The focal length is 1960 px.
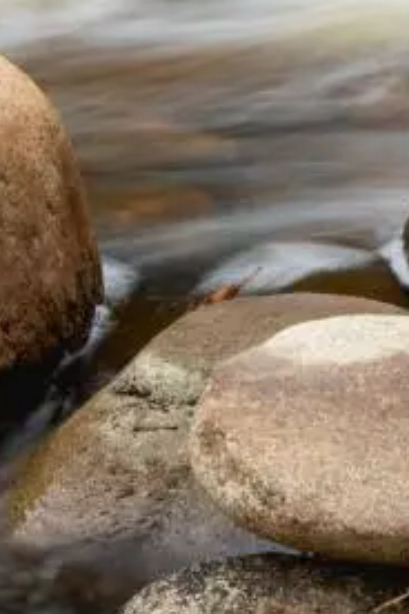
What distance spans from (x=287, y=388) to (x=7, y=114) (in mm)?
1545

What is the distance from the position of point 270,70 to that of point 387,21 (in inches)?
28.6

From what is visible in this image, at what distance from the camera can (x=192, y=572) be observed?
3.84 m

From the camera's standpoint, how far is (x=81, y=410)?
15.6 feet

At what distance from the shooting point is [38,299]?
5174 mm

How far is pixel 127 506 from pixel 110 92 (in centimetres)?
391

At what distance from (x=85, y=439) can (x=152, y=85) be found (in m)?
3.76

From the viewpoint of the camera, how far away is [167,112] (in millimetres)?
7802

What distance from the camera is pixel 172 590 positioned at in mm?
3789

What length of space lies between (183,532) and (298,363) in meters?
0.64

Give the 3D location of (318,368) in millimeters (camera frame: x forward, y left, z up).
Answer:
(3837, -224, -120)

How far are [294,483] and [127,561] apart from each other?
0.77 meters

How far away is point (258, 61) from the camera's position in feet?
27.6

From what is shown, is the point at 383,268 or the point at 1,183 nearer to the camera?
the point at 1,183

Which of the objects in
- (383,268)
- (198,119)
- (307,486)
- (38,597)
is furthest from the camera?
(198,119)

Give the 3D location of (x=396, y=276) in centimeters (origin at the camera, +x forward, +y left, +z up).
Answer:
(591, -58, 9)

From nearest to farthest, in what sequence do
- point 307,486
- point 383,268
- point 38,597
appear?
1. point 307,486
2. point 38,597
3. point 383,268

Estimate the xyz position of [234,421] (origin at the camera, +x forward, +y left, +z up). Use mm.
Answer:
(3754, -57, -219)

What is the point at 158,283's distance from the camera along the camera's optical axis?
599 centimetres

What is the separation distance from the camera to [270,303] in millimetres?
5054

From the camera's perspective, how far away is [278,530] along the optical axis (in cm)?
371

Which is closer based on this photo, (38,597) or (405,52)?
(38,597)

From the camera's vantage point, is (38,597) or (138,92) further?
(138,92)
